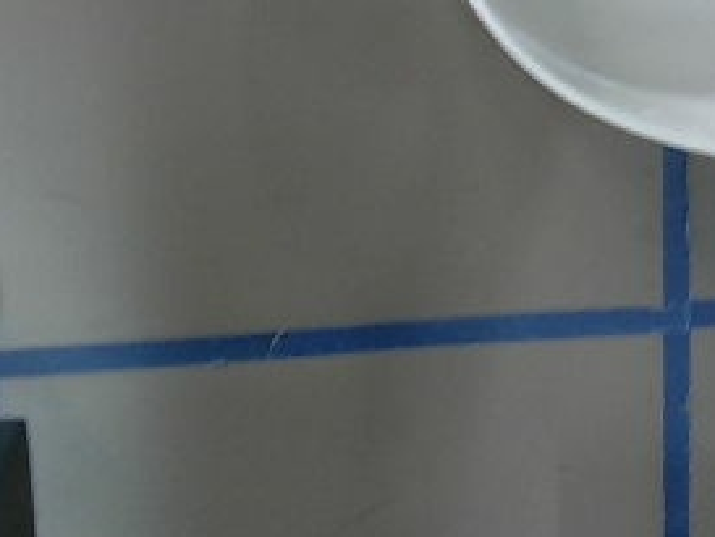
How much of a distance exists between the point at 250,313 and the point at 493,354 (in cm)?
8.5

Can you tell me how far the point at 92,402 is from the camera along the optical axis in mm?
403

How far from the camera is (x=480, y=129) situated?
400 millimetres

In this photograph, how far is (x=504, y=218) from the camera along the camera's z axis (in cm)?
40.7

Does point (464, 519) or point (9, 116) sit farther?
point (464, 519)

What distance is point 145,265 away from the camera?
15.51 inches

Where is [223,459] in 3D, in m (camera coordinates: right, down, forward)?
(-0.045, 0.064, 0.414)

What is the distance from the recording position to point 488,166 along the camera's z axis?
0.403 meters

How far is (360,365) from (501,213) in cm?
7.0

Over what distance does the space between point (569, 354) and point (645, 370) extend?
0.027m

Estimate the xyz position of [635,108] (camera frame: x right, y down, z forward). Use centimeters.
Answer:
(8.4, -4.9, 36.9)

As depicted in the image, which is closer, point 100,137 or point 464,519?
point 100,137

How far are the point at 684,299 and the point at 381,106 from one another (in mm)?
124

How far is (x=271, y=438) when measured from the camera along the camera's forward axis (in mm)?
416

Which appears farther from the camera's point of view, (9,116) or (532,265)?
(532,265)

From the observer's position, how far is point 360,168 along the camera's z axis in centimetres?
39.7

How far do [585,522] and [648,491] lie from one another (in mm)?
24

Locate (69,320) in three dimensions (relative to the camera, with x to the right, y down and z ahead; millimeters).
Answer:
(-94, 17, 394)

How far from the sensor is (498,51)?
1.296ft

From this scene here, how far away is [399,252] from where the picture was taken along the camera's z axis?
1.330 feet
